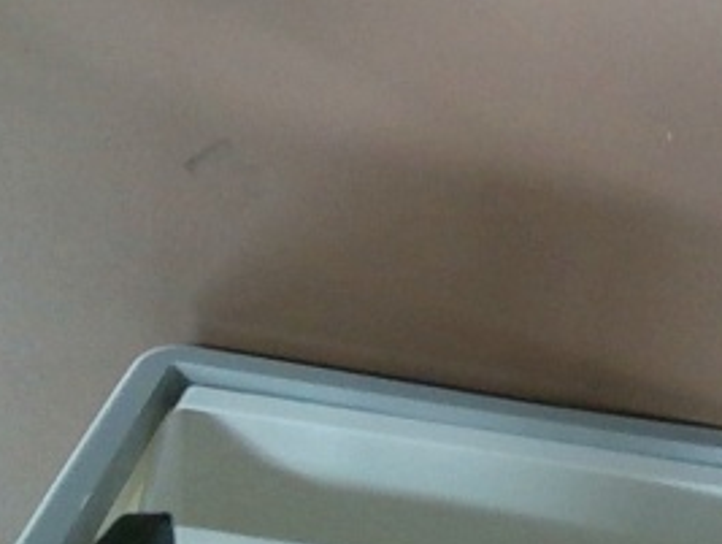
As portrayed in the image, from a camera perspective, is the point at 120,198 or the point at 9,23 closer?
the point at 9,23

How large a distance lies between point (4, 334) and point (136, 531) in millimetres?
298

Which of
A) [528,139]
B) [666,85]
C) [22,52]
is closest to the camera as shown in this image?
[666,85]

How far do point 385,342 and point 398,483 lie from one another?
0.168ft

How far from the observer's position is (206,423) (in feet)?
1.28

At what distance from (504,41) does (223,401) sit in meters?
0.16

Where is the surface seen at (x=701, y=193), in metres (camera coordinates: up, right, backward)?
(0.026, 0.114, -0.338)

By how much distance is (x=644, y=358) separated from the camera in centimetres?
37.8

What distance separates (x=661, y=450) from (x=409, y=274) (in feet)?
0.37

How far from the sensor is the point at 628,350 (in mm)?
377

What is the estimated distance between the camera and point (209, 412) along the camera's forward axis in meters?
0.39

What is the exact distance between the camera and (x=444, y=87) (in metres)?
0.34

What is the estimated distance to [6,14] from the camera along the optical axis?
36.0 cm

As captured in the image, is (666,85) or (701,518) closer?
(666,85)

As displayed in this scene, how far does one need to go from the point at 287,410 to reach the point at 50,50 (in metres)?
0.15

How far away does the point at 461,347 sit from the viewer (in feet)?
1.28

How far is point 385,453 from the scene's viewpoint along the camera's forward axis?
1.272 feet

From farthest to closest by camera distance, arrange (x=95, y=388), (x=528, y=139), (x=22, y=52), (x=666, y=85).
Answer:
(x=95, y=388) > (x=22, y=52) > (x=528, y=139) > (x=666, y=85)

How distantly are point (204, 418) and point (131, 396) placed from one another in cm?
2.6

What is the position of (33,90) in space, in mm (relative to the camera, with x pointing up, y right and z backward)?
(62, -108, -373)

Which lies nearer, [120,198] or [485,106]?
[485,106]

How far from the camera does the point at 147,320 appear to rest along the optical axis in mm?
415

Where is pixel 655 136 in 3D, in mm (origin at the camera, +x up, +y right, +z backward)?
(44, 96, -331)
